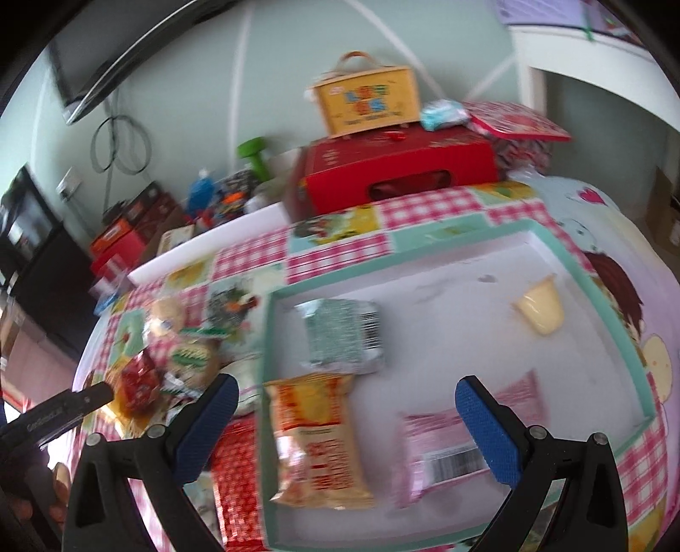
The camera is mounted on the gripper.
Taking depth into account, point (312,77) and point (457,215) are 0.49 metres apart.
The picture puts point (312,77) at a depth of 0.44 metres.
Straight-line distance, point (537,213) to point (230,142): 0.68 metres.
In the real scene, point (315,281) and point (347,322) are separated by 0.07 metres, point to point.
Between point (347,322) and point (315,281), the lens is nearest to point (347,322).
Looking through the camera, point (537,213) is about 0.25 metres away.
